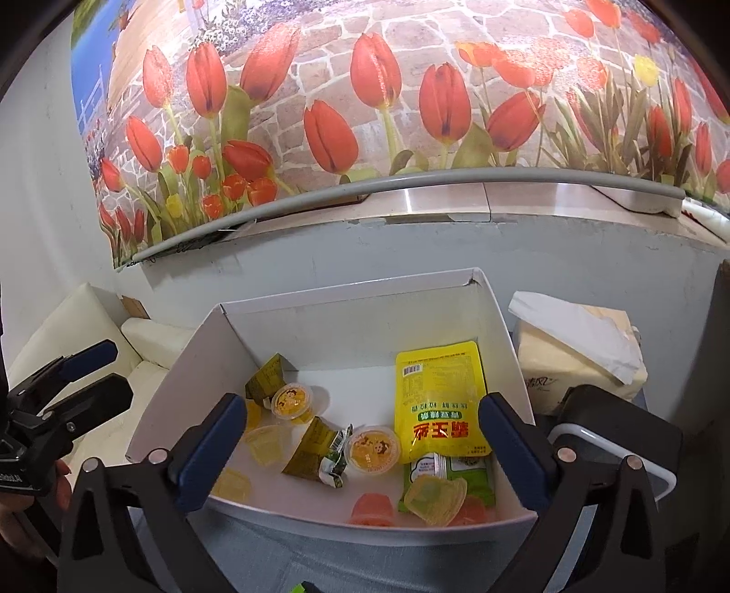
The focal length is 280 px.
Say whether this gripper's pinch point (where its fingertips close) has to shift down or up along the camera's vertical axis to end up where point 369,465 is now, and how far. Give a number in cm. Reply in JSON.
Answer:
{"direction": "down", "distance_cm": 8.7}

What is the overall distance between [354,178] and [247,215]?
0.17m

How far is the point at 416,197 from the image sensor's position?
1.288 feet

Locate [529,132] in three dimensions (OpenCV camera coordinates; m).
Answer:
(0.194, -0.208, 0.226)

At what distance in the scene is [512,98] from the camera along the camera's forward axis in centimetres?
20.4

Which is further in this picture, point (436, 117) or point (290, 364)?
point (290, 364)

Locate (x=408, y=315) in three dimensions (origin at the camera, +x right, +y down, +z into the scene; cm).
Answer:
(4.7, 0.1, 27.0)

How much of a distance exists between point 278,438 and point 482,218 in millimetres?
350

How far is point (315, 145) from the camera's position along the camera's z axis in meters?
0.30

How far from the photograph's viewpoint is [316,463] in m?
0.23

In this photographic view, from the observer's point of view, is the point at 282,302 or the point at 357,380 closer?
the point at 282,302

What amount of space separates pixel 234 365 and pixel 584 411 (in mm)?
360

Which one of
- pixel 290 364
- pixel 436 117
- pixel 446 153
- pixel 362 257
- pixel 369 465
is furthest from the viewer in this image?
pixel 362 257

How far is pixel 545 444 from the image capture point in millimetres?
67

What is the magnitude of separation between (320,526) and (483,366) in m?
0.20

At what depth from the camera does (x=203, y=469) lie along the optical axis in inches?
2.63

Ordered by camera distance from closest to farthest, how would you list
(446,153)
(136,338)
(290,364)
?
(446,153), (290,364), (136,338)

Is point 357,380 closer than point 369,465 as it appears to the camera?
No

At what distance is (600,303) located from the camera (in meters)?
0.30

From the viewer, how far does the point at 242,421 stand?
97 mm

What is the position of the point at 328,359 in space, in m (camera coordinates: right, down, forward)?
(-0.036, 0.052, 0.325)

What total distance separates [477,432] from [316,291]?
194 millimetres

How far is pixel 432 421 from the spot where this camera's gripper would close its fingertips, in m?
0.12

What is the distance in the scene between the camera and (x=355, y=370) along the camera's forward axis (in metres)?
0.33

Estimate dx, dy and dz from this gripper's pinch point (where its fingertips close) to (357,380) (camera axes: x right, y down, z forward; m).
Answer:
(-0.004, 0.039, 0.185)

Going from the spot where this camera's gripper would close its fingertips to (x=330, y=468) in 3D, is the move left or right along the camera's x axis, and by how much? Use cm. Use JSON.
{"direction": "left", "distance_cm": 2.7}

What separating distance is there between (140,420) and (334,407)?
0.20 meters
